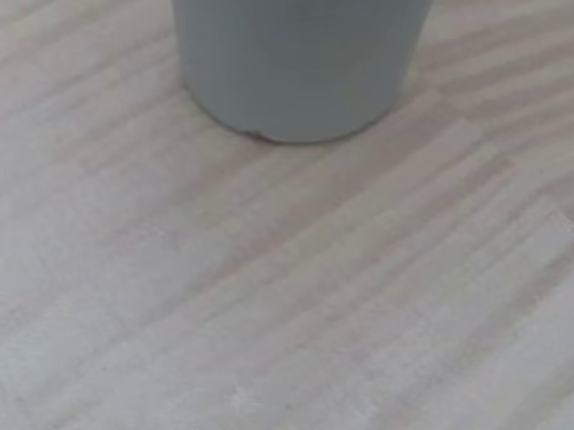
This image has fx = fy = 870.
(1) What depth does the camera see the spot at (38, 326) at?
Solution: 177 millimeters
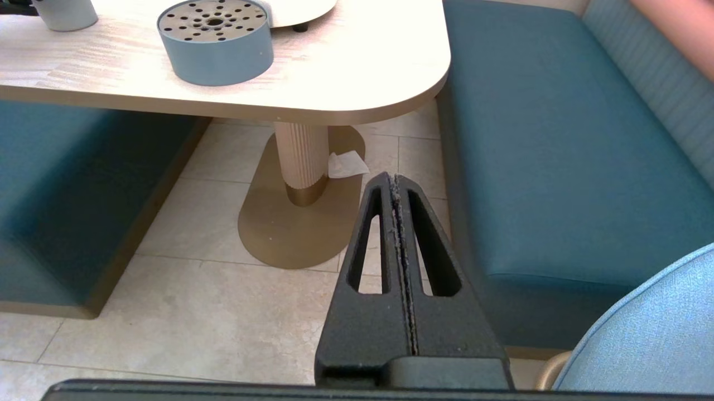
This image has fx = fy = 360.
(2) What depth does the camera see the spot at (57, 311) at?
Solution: 929 millimeters
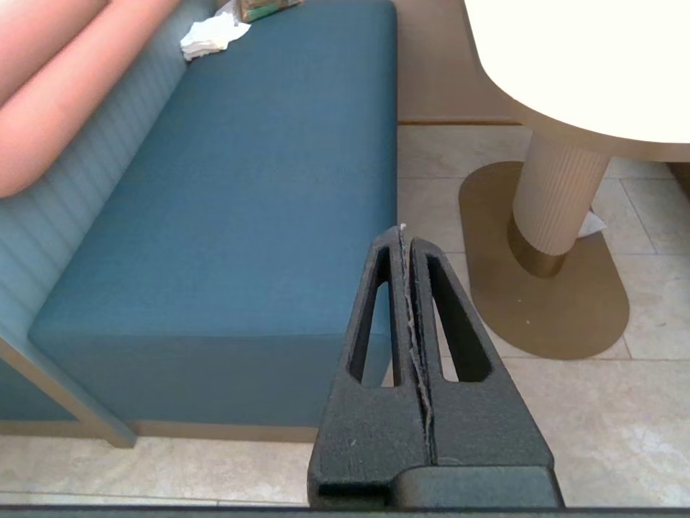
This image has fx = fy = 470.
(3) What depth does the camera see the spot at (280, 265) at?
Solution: 666 millimeters
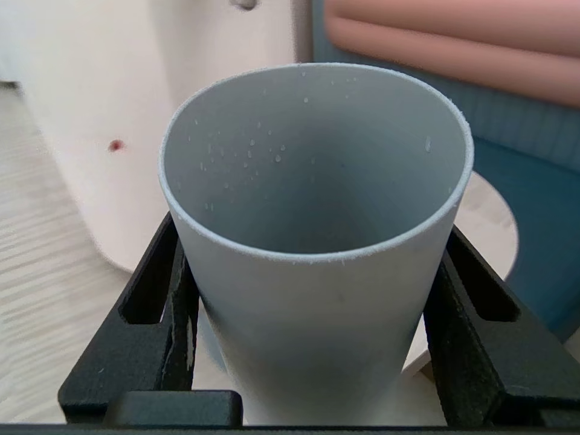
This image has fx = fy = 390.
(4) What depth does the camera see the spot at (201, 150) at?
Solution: 107 millimeters
